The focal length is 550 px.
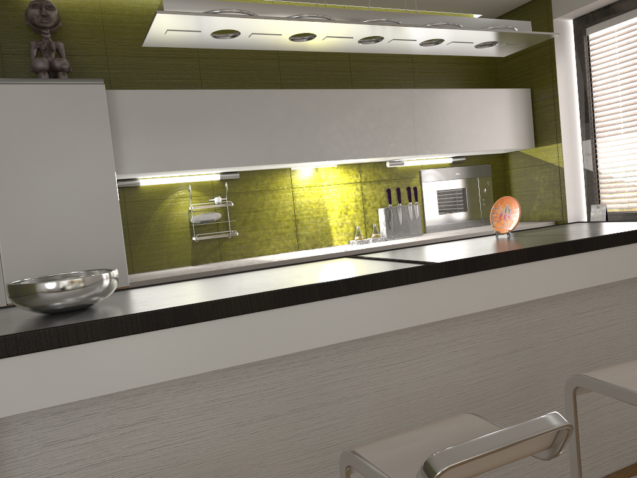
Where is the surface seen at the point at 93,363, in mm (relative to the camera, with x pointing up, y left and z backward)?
(-318, 577, -1415)

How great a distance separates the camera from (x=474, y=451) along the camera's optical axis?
3.66 feet

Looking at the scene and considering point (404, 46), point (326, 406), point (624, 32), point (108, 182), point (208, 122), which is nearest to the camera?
point (326, 406)

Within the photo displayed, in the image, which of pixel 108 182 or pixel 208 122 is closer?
pixel 108 182

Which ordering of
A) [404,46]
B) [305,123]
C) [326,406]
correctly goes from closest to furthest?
1. [326,406]
2. [404,46]
3. [305,123]

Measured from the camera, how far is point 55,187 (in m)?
2.59

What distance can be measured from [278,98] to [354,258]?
130 centimetres

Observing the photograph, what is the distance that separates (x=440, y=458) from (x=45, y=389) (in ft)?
3.16

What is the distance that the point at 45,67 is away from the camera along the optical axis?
2.73 m

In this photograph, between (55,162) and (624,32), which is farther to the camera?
(624,32)

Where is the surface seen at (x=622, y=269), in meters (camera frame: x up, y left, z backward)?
(-0.12, -1.25, -2.27)

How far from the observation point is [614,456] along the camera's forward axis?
2564mm

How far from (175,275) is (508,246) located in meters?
1.64

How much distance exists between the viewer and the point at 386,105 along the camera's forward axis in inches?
138

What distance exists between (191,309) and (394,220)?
2.43m

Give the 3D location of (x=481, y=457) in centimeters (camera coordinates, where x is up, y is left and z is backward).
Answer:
(-47, -35, -118)

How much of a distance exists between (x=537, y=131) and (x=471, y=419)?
121 inches

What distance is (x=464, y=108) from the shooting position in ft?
12.4

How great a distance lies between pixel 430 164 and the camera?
4.07 m

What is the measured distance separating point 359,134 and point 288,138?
484mm

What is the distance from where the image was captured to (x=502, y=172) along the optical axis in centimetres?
436

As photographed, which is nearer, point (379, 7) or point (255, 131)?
point (255, 131)

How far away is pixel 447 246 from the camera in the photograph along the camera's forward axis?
2478mm
